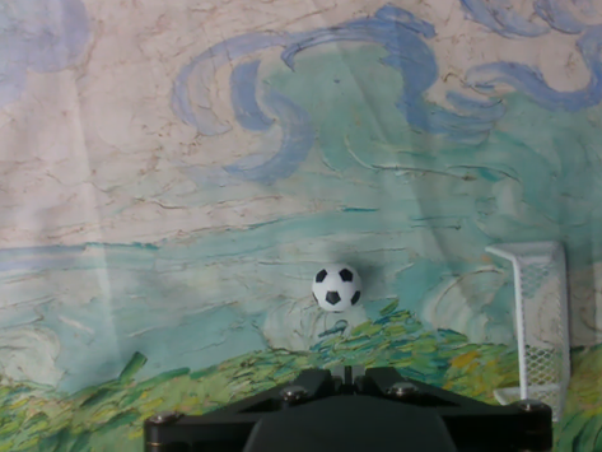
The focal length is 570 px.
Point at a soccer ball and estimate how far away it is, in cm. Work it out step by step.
Pixel: (336, 284)
Edges: (312, 288), (359, 288)
Size in pixels = 359 − 312 = 47 px
Physical size ≈ 3.2 cm
Depth = focal length × physical size / size in pixels = 570 × 3.2 / 47 = 38.8 cm
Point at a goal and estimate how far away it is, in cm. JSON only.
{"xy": [535, 256], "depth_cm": 36.7}
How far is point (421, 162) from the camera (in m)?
0.415
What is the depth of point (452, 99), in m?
0.414
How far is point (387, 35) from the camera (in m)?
0.407
